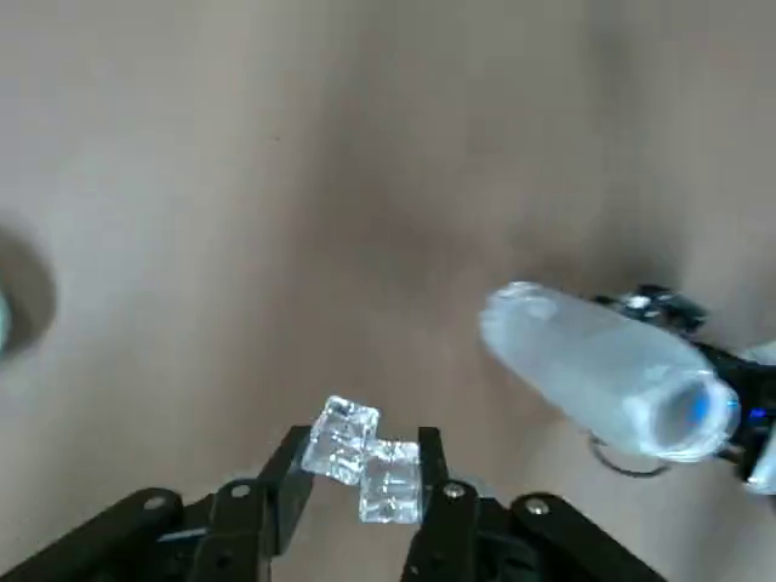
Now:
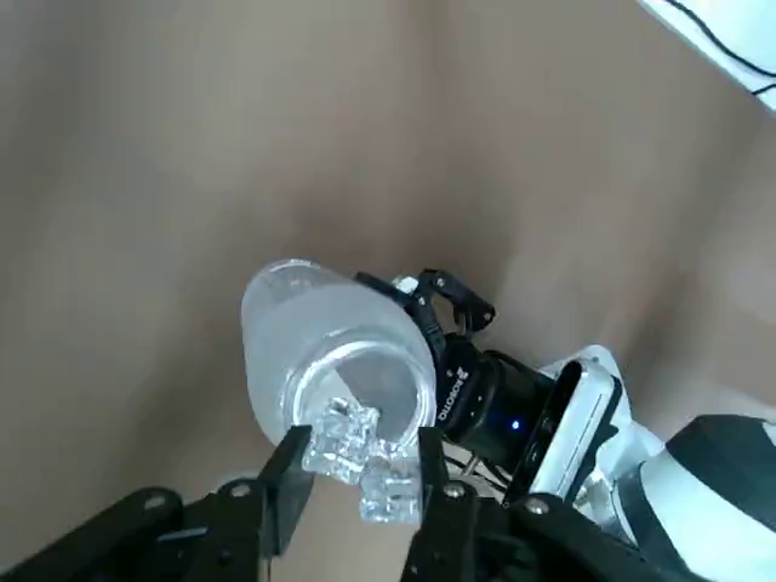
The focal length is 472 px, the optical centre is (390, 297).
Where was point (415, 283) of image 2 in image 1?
[645, 300]
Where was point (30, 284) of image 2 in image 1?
[338, 325]
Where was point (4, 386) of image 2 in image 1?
[326, 399]
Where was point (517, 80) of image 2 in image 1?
[689, 101]
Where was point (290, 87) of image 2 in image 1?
[506, 147]
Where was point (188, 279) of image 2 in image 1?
[440, 308]
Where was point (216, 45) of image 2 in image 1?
[451, 125]
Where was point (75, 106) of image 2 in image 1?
[359, 191]
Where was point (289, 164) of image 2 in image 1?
[508, 208]
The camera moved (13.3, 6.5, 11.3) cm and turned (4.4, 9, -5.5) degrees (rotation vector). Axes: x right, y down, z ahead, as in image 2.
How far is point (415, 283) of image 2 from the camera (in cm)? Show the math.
Match in image 1: (645, 300)
Lens distortion: small
Corrected for the turn = (645, 300) rotated by (-4.4, -9, 5.5) degrees = (554, 354)
Shift in x = 554 - 415 = 139 px
Pixels from centre = 554 - 390 = 164 px
Depth = (focal length * move right - pixels from centre * move ahead) / shift = (472 * 13.3 - 164 * 11.3) / 139 = (6277.6 - 1853.2) / 139 = 4424.4 / 139 = 31.8 cm
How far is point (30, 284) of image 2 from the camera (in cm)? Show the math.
Match in image 1: (338, 325)
Lens distortion: small
Corrected for the turn = (338, 325) rotated by (-4.4, -9, 5.5) degrees = (256, 354)
Shift in x = 256 - 30 = 226 px
Pixels from centre = 256 - 390 = -134 px
Depth = (focal length * move right - pixels from centre * move ahead) / shift = (472 * 13.3 - (-134) * 11.3) / 226 = (6277.6 - (-1514.2)) / 226 = 7791.8 / 226 = 34.5 cm
